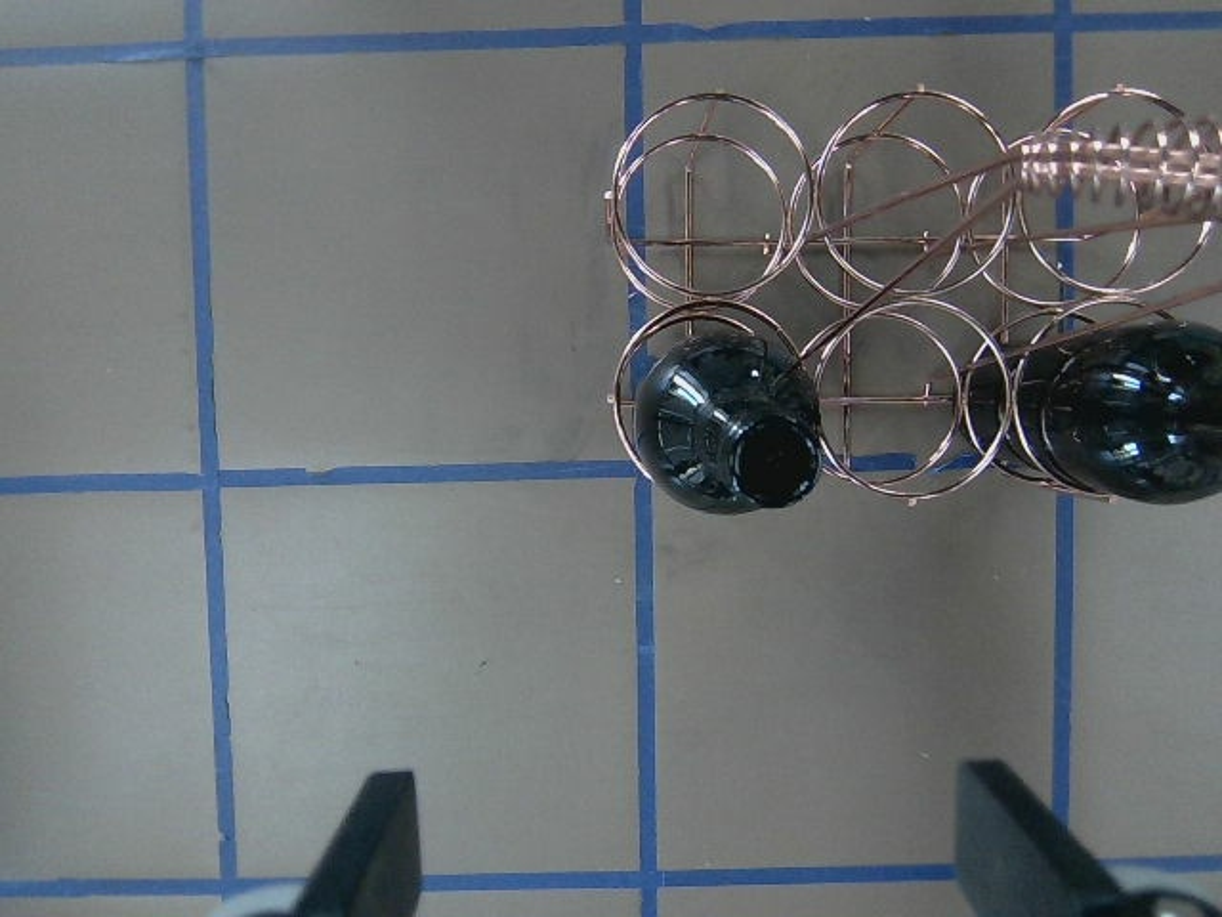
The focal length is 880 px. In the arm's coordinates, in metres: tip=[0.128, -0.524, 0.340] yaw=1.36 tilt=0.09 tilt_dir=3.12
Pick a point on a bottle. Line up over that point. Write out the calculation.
Bottle: at (753, 428)
Where the gripper would land: (649, 557)
Offset right in the image ≈ 0.026 m
Offset up in the image ≈ 0.066 m
Image right, in the arm's axes = (cos(yaw), sin(yaw)) = (cos(1.36), sin(1.36)) = (0.209, 0.978)
Image up, in the arm's axes = (-sin(yaw), cos(yaw)) = (-0.978, 0.209)
Move = offset right × image right + offset up × image up = 0.026 × (0.209, 0.978) + 0.066 × (-0.978, 0.209) = (-0.059, 0.039) m
Target = tip + move = (0.128, -0.524) + (-0.059, 0.039) = (0.069, -0.485) m
Distance to move = √((-0.059)² + 0.039²) = 0.071 m
Already lined up (within 0.02 m)? 0.071 ≥ 0.02, so no
